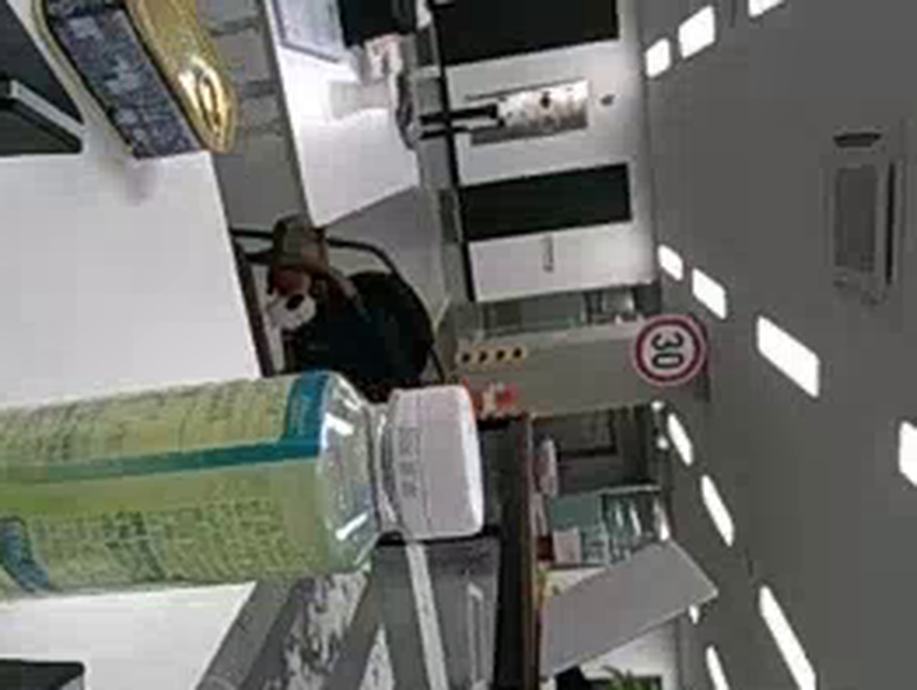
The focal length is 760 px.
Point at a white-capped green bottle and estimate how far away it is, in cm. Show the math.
Pixel: (71, 495)
Edges: (134, 399), (152, 587)
Span in pixels = √((152 − 134)² + (587 − 399)²) = 189 px
Real span ≈ 4.9 cm
Distance from the camera = focal length × real span ÷ span in pixels = 760 × 4.9 ÷ 189 = 19.7 cm
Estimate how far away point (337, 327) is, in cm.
168.0
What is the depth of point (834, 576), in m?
4.588
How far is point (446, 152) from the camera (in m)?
7.620
